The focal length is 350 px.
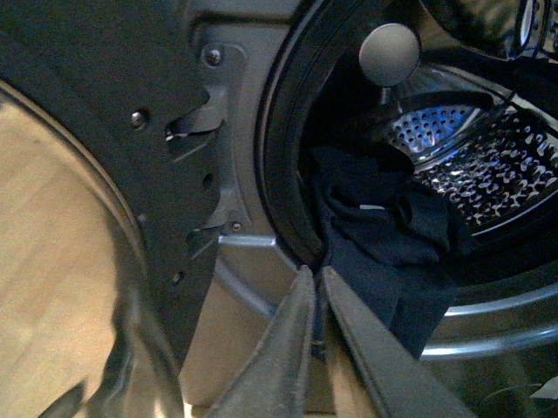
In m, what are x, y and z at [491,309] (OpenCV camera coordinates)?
(0.234, 0.105, 0.380)

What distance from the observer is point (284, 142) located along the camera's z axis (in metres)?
0.267

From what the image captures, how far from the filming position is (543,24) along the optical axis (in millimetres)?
565

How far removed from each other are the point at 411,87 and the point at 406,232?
1.415 ft

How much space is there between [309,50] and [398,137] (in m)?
0.564

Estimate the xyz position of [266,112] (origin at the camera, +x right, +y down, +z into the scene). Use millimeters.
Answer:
(-9, -73, 251)

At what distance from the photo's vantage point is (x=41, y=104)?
0.123m

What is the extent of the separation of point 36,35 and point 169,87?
7.2 cm

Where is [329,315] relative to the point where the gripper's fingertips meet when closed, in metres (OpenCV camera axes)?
(0.002, 0.007, -0.015)

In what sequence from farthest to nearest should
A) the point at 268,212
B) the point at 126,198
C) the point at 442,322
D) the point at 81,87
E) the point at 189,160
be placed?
the point at 442,322
the point at 268,212
the point at 189,160
the point at 126,198
the point at 81,87

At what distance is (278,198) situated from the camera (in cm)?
29.8

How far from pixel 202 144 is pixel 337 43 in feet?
0.358

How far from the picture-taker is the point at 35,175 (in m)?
0.127

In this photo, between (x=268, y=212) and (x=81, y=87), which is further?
(x=268, y=212)

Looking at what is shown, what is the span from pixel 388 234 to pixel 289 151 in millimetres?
152

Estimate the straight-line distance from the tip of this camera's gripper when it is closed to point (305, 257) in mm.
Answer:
241

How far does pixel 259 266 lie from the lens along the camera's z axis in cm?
34.0

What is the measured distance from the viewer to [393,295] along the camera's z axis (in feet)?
1.179

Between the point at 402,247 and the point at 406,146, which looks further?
the point at 406,146

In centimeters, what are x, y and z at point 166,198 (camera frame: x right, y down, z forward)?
(-6.5, -0.9, 20.2)

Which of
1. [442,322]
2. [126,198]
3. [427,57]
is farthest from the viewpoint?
[427,57]

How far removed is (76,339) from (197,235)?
0.432 feet

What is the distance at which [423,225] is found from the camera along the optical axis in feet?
1.148

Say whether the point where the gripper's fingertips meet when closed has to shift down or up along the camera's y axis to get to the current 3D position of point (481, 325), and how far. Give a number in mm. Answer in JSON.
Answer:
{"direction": "down", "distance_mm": 109}

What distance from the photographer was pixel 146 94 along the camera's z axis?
0.559 feet

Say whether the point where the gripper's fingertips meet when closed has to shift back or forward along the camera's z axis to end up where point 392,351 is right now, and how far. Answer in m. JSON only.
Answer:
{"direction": "back", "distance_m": 0.035}

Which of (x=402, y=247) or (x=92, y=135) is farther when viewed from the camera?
(x=402, y=247)
